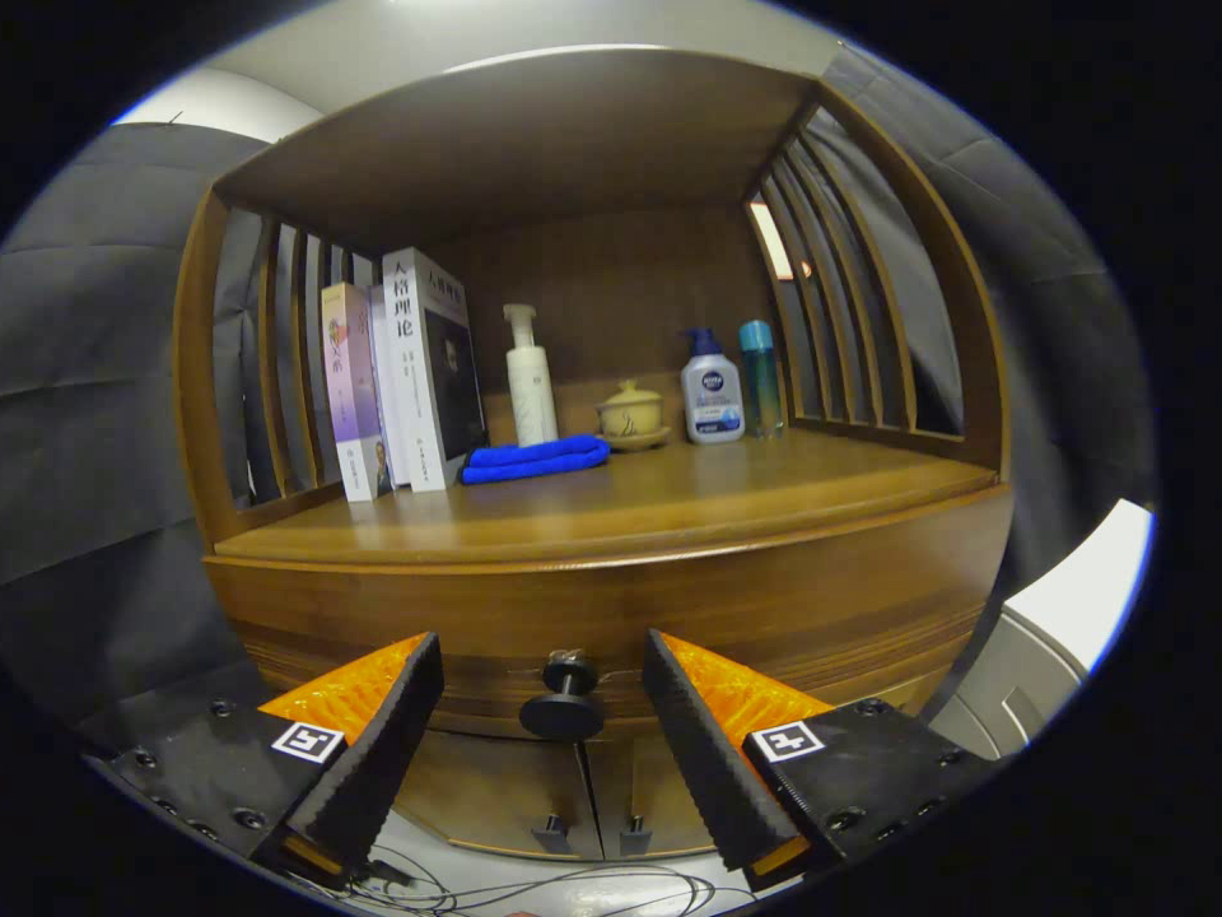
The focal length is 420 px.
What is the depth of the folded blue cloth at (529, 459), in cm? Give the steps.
True span ≈ 13.7 cm
Edges: (463, 468), (608, 449)
Span in the image = sqrt((608 - 463)^2 + (468 - 449)^2) = 146 px
Distance = focal length * true span / span in the image = 420 * 13.7 / 146 = 39.4 cm
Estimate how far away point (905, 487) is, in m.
0.17
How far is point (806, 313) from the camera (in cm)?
36.4
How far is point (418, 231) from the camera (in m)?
0.45
